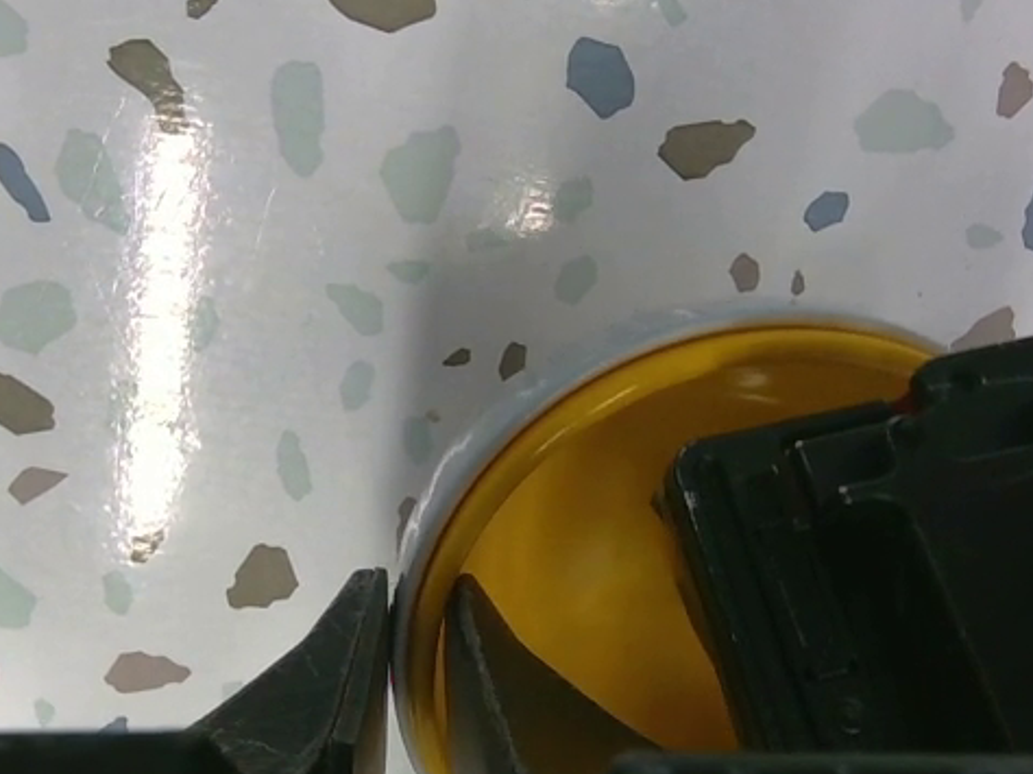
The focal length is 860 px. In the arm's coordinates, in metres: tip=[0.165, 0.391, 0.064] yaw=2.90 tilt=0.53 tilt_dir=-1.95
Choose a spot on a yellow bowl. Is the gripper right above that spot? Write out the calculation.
Yellow bowl: at (535, 509)
Spot straight below the gripper: (416, 591)
Error right in the picture ~ 0.025 m
Error up in the picture ~ 0.006 m
Picture right, in the arm's axes = (cos(yaw), sin(yaw)) = (cos(2.90), sin(2.90)) = (-0.971, 0.239)
Picture up, in the arm's axes = (-sin(yaw), cos(yaw)) = (-0.239, -0.971)
Move = error right * picture right + error up * picture up = 0.025 * (-0.971, 0.239) + 0.006 * (-0.239, -0.971) = (-0.026, 0.000) m
Goal = tip + move = (0.165, 0.391) + (-0.026, 0.000) = (0.139, 0.391) m
Length of the move = sqrt((-0.026)**2 + 0.000**2) = 0.026 m
Lined up (within 0.02 m)? 0.026 >= 0.02, so no
